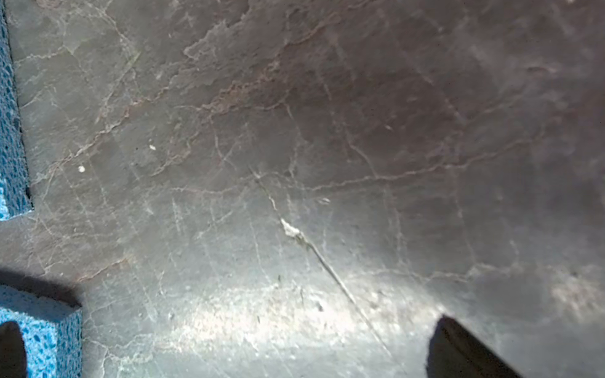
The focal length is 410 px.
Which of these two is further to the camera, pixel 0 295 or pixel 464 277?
pixel 0 295

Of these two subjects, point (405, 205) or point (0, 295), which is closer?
point (405, 205)

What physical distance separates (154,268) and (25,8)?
0.408 ft

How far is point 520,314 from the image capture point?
0.487ft

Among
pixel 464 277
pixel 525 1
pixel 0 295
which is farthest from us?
pixel 0 295

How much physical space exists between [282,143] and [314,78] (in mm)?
25

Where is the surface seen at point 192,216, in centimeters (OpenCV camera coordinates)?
(-4.4, 1.0, 16.4)

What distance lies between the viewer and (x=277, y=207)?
157 millimetres

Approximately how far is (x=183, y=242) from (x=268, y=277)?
1.43 inches

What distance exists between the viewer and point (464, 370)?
3.78 inches

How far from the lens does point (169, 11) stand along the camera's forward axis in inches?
5.83

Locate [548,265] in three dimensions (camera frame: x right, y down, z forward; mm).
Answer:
(69, 19, 144)

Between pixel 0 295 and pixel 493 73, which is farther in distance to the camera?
pixel 0 295

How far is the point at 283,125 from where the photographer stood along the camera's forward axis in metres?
0.149

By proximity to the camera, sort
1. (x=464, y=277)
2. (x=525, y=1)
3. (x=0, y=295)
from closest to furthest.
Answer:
(x=525, y=1) → (x=464, y=277) → (x=0, y=295)

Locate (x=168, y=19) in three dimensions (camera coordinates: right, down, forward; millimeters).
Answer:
(-52, -62, 149)

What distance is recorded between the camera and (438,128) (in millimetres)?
140

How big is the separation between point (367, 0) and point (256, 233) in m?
0.086

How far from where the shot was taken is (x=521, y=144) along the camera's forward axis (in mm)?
137

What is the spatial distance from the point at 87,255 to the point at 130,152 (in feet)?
0.168

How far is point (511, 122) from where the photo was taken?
0.136 m

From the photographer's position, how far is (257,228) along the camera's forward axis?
16.0 cm

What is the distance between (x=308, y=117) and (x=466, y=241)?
0.199ft
